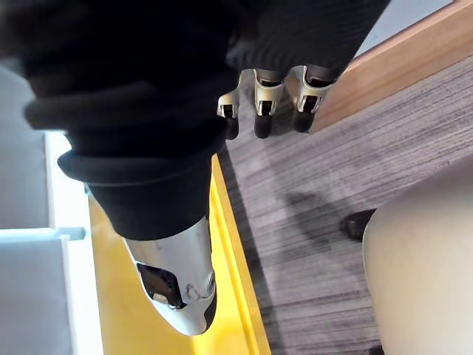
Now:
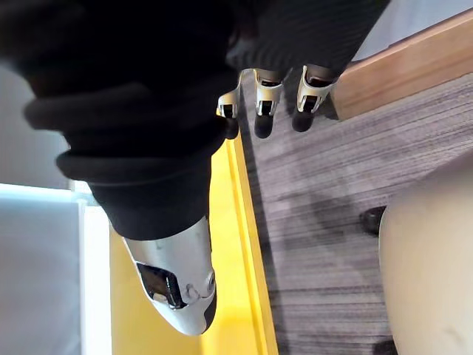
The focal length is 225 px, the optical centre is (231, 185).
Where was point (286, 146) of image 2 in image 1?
[263, 161]
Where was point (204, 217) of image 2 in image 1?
on the gripper
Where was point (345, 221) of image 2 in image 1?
[328, 229]
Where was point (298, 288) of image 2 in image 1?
[291, 302]
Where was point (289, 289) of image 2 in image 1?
[284, 304]
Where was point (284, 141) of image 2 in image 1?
[261, 157]
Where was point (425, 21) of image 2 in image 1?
[373, 40]
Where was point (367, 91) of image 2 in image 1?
[331, 105]
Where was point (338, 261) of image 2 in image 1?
[326, 269]
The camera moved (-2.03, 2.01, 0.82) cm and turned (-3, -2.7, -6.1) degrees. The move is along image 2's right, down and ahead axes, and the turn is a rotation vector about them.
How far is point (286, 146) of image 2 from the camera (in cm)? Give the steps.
Match in image 1: (263, 161)
Lens distortion: small
With the camera's turn undone = (263, 161) rotated by (3, 2.7, 6.1) degrees = (277, 153)
Disparity in x = 277 - 286 = -9 px, too small to triangulate
Depth by eye ≈ 65.9 cm
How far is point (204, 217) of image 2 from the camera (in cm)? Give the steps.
Match in image 1: it moves with the camera, so can't triangulate
Depth by eye ≈ 5.9 cm
